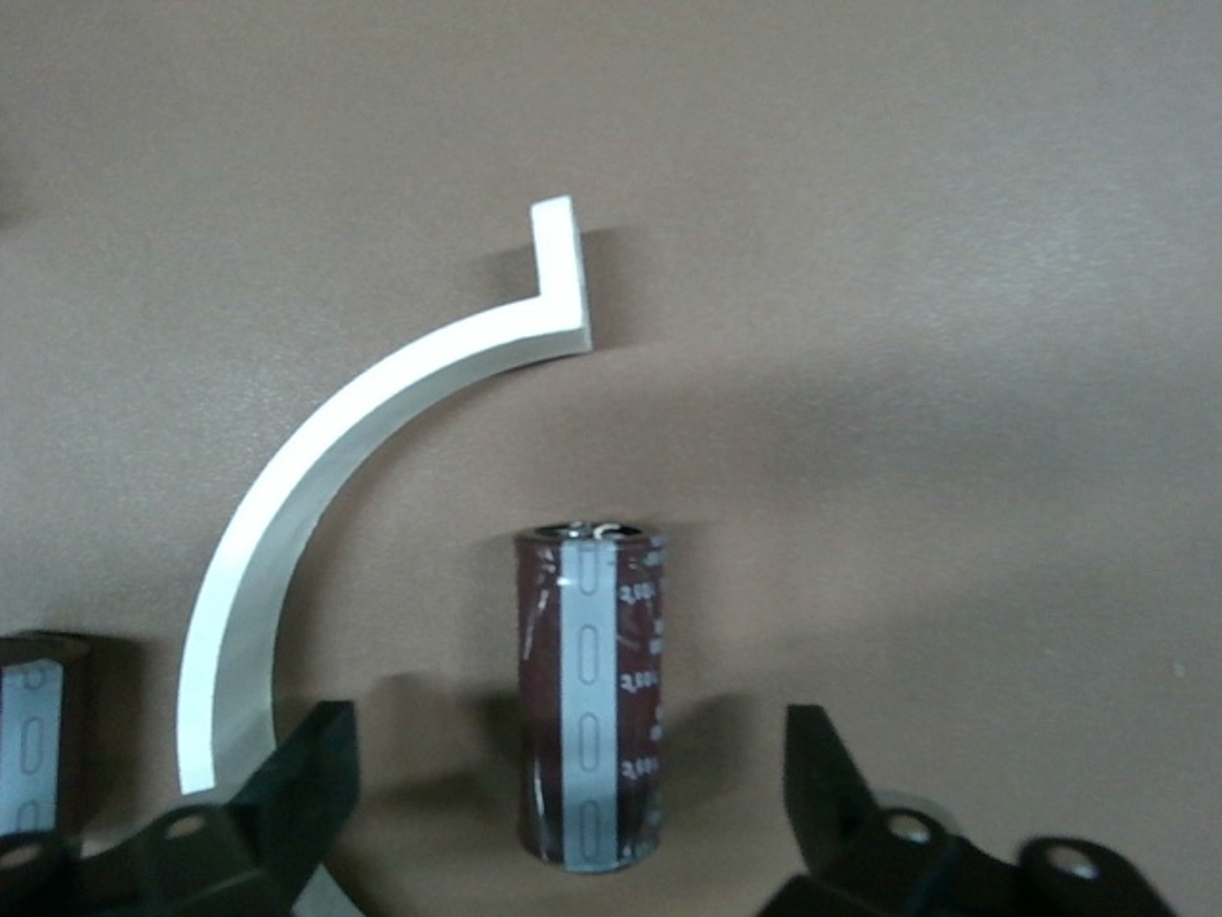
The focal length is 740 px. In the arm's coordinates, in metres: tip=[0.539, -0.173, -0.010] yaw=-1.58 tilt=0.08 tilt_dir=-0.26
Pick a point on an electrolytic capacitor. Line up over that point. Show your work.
Electrolytic capacitor: at (592, 698)
Where the gripper would land: (570, 746)
Offset right in the image ≈ 0.006 m
Offset up in the image ≈ 0.021 m
Image right, in the arm's axes = (cos(yaw), sin(yaw)) = (cos(-1.58), sin(-1.58)) = (-0.009, -1.000)
Image up, in the arm's axes = (-sin(yaw), cos(yaw)) = (1.000, -0.009)
Move = offset right × image right + offset up × image up = 0.006 × (-0.009, -1.000) + 0.021 × (1.000, -0.009) = (0.021, -0.006) m
New position = tip + move = (0.539, -0.173) + (0.021, -0.006) = (0.560, -0.179) m
Distance to move = √(0.021² + (-0.006)²) = 0.022 m
Lined up to begin with (within 0.02 m)? 0.022 ≥ 0.02, so no
